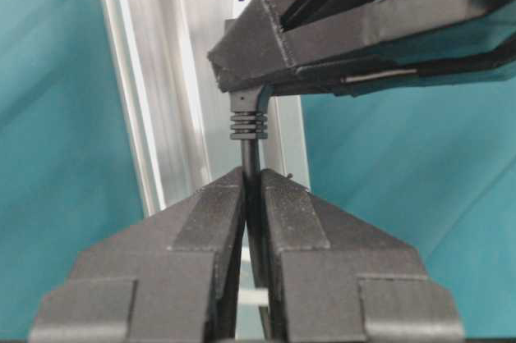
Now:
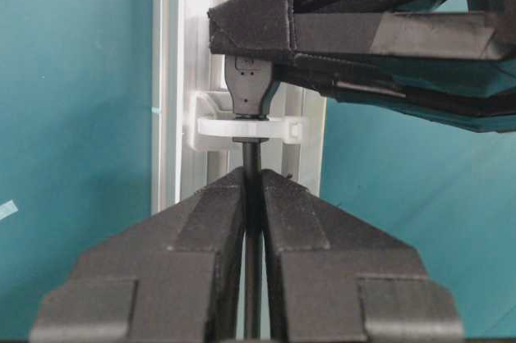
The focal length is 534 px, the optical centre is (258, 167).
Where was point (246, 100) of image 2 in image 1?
moved
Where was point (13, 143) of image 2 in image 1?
out of view
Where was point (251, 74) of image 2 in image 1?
moved
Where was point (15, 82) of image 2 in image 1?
out of view
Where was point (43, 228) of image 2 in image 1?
out of view
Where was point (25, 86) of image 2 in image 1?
out of view
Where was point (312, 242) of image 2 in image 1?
on the gripper
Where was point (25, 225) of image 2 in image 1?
out of view
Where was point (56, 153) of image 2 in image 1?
out of view
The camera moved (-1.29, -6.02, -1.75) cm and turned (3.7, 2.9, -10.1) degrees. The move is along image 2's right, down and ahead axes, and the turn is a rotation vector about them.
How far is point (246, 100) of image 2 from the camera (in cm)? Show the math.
In image 1: it moved, so can't triangulate
Depth: about 15.4 cm
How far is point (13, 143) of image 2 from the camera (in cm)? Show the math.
In image 1: out of view, so can't triangulate
Depth: about 17.4 cm
